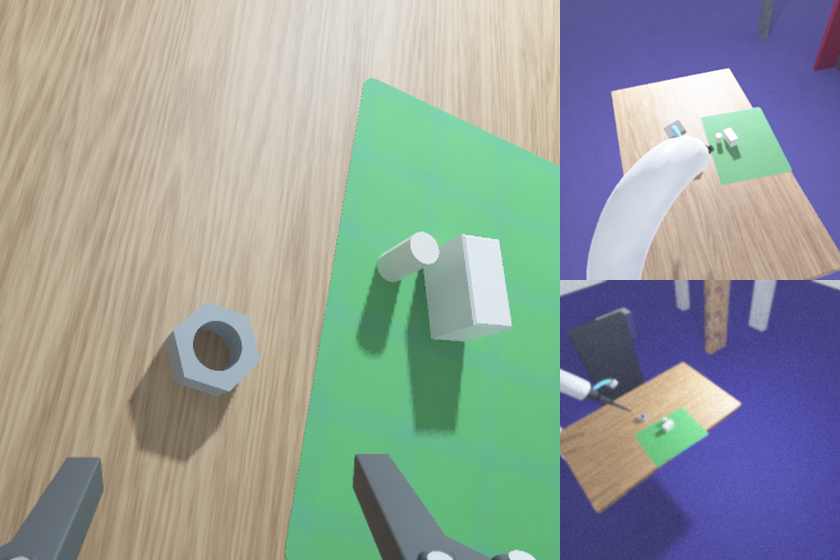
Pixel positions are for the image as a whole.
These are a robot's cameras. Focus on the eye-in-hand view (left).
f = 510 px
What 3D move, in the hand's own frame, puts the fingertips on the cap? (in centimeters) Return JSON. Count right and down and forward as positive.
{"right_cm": 10.0, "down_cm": -3.2, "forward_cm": 15.8}
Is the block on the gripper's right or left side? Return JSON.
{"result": "right"}
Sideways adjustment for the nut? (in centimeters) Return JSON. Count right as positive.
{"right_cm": 0.3}
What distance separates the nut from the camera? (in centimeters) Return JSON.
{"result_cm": 25.1}
